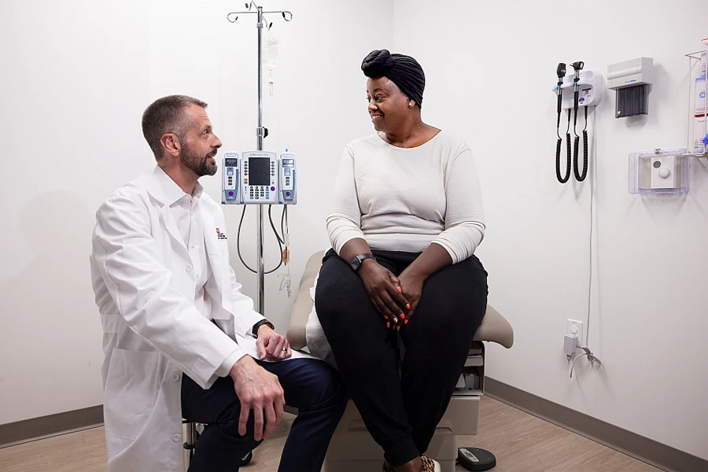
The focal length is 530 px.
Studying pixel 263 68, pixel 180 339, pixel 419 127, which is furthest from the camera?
pixel 263 68

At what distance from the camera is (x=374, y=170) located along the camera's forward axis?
1699 millimetres

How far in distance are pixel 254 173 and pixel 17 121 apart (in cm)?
92

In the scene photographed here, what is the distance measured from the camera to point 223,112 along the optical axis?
256 centimetres

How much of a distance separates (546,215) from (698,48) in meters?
0.82

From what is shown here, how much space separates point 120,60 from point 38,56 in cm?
31

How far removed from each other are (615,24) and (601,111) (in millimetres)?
317

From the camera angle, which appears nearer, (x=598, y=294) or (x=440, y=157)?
(x=440, y=157)

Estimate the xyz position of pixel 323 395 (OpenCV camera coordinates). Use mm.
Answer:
(-77, 407, 1346)

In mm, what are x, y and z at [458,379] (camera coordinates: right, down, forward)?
(311, 428, 1570)

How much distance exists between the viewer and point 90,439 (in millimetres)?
2135

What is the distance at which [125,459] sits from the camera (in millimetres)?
1216

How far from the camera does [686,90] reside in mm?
1769

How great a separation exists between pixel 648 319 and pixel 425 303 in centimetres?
99

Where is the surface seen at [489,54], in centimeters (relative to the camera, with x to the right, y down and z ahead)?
(65, -87, 253)

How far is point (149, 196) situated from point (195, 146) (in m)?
0.20

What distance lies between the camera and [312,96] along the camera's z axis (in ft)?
9.34

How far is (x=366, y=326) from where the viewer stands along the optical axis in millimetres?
1424

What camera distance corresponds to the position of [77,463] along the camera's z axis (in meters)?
1.93

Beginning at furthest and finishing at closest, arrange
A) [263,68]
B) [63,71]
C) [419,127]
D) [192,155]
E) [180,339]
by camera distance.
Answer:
[263,68], [63,71], [419,127], [192,155], [180,339]

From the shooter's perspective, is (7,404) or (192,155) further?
(7,404)

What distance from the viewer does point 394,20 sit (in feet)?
10.3

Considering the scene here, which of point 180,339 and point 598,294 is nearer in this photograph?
point 180,339
